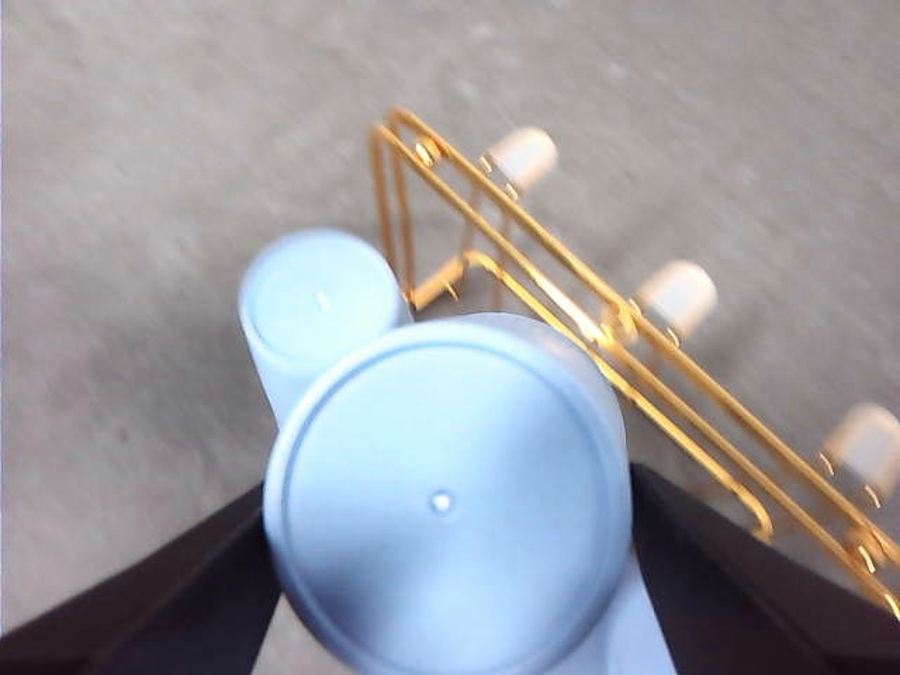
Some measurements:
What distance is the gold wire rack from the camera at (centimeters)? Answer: Around 44.6 cm.
